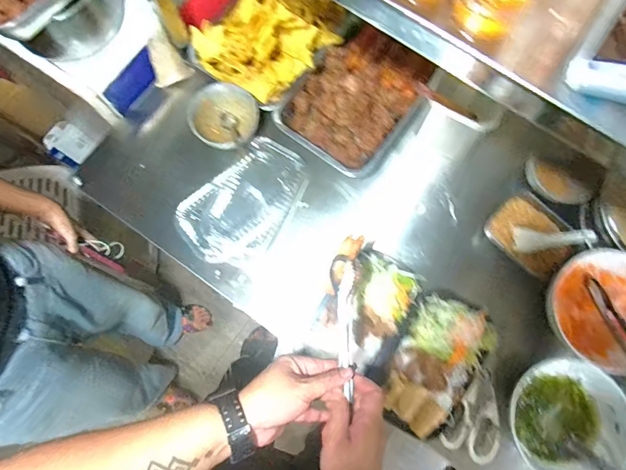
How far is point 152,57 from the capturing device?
0.703m

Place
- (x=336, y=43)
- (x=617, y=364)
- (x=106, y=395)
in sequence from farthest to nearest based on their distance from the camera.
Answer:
(x=106, y=395) > (x=336, y=43) > (x=617, y=364)

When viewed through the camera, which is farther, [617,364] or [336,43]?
[336,43]

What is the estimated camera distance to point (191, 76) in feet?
2.481

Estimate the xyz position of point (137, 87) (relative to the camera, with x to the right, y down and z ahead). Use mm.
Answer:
(-321, -267, 729)

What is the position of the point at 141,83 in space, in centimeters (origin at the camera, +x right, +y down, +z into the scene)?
(-31.3, -27.5, 73.0)

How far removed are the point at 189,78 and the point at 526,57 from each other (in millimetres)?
575

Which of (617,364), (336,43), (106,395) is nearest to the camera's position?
(617,364)

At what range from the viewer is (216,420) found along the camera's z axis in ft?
1.261

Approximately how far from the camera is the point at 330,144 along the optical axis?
2.282 ft

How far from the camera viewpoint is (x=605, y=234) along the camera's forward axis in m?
0.589

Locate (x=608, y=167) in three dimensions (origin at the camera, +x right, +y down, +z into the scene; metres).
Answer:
(0.456, -0.103, 0.584)

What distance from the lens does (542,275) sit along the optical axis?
2.054 feet

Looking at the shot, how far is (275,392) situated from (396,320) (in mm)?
254

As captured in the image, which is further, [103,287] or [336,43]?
[103,287]

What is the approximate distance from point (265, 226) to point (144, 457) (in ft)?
1.300

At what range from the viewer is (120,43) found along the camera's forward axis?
2.243 ft

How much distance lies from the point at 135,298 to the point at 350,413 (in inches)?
28.72

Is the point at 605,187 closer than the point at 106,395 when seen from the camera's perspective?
Yes

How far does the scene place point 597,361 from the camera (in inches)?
22.88

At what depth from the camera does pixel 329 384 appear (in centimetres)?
43.5

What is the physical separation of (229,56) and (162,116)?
190 mm

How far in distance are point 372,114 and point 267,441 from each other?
0.540 metres
